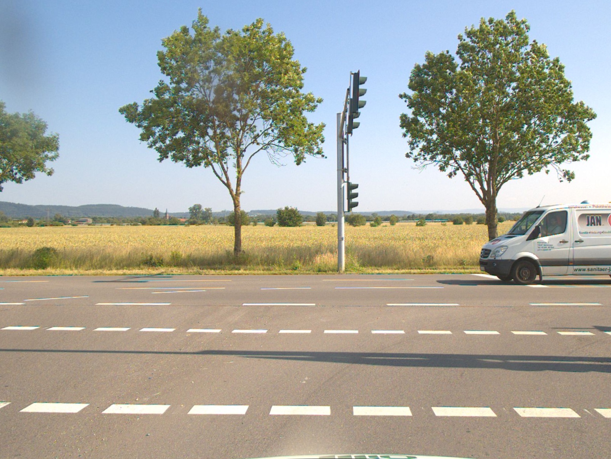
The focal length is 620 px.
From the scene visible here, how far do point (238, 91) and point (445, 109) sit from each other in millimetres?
11117

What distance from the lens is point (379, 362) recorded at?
7.02m

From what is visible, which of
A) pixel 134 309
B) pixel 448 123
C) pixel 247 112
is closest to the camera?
pixel 134 309

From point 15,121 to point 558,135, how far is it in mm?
29334

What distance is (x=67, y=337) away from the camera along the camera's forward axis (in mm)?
8812

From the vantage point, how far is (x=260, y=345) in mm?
8094

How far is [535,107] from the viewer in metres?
30.3

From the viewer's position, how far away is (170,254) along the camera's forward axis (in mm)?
33439

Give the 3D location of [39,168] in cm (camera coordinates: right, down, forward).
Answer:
(-1531, -337, 3628)

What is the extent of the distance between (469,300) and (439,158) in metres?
20.3

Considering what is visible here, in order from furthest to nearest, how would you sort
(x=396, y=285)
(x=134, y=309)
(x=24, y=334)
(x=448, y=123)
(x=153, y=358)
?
(x=448, y=123)
(x=396, y=285)
(x=134, y=309)
(x=24, y=334)
(x=153, y=358)

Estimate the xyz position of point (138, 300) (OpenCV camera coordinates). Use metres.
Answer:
(-3.63, 1.48, 13.58)

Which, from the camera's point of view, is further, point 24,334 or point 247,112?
point 247,112

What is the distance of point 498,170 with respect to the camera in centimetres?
3213

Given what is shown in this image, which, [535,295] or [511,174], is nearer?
[535,295]

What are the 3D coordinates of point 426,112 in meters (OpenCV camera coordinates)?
(7.13, -6.56, 35.98)

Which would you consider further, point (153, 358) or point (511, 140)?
point (511, 140)

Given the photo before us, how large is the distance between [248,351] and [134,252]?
27.2 metres

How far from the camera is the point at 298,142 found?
3177 cm

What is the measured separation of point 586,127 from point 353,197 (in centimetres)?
1575

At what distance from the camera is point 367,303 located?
511 inches

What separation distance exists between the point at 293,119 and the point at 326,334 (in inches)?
1004

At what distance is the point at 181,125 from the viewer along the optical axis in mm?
34838
